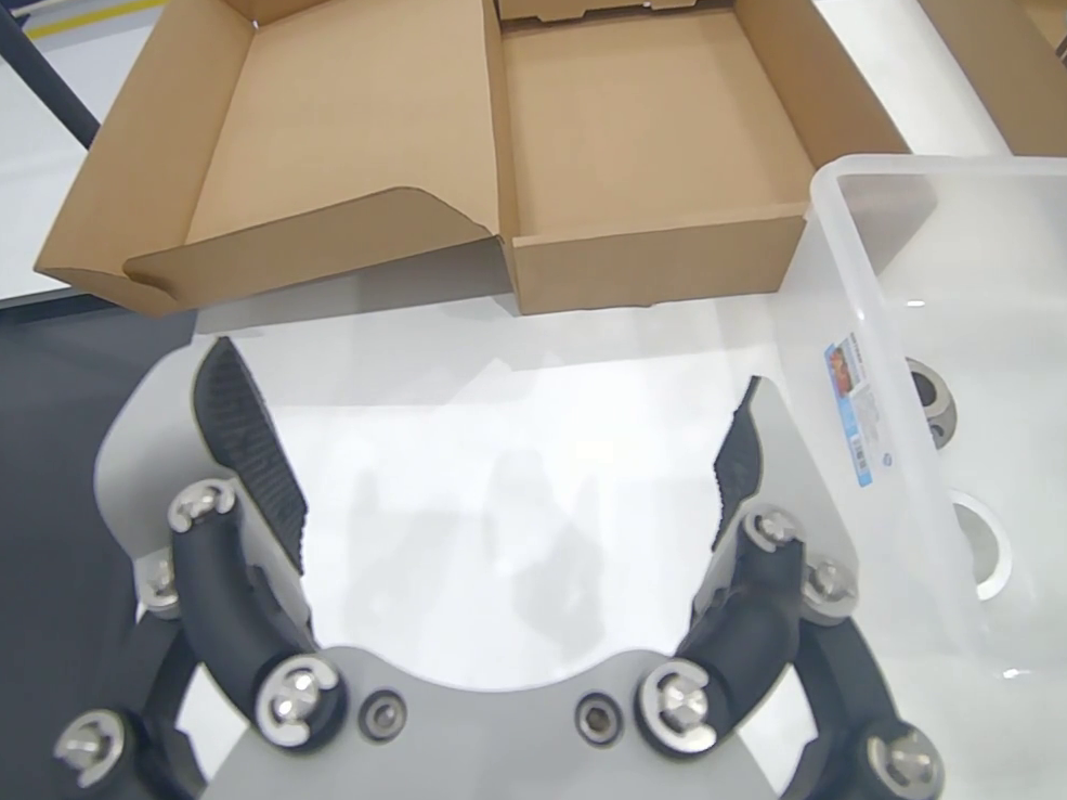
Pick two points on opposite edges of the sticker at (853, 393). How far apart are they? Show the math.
Physical size ≈ 4.9 cm
Endpoints: (840, 342), (874, 468)
Size in pixels = √((874 − 840)² + (468 − 342)²) = 131 px
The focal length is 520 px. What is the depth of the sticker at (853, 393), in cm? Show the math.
Distance from the camera = focal length × physical size ÷ size in pixels = 520 × 4.9 ÷ 131 = 19.5 cm
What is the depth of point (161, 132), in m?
0.312
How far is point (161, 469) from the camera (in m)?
0.090
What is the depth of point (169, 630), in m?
0.082
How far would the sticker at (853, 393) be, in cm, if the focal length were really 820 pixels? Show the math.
Distance from the camera = focal length × physical size ÷ size in pixels = 820 × 4.9 ÷ 131 = 30.7 cm
